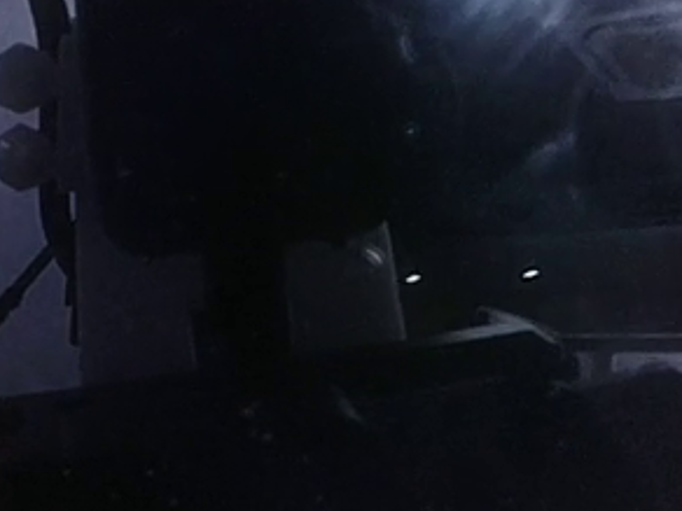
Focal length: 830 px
Please compute the straight-line distance between pixel (103, 306) and pixel (479, 64). Answer in mm.

26

i need the depth for pixel (227, 334)
Answer in mm.

50

From the viewpoint of this shot, is pixel (164, 185) under 80 millimetres away?

Yes

